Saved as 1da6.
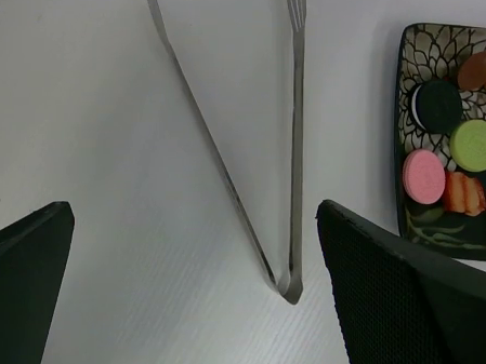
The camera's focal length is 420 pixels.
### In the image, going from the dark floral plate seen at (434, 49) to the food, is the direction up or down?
down

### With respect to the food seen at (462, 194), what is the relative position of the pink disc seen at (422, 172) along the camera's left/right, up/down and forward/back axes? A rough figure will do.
left: 4cm, up: 2cm and back: 1cm

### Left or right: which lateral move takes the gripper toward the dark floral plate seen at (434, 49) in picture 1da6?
right

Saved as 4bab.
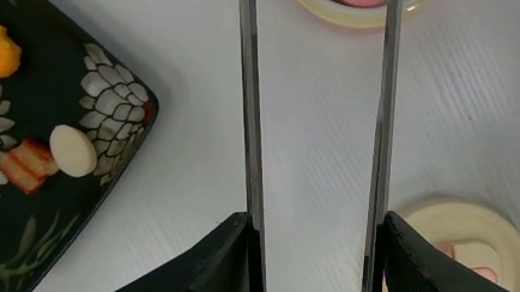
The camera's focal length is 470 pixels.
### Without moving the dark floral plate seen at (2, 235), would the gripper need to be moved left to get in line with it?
yes

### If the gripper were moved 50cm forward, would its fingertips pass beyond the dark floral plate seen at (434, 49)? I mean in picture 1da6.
yes

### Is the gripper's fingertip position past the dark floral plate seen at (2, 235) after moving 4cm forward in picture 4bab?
no

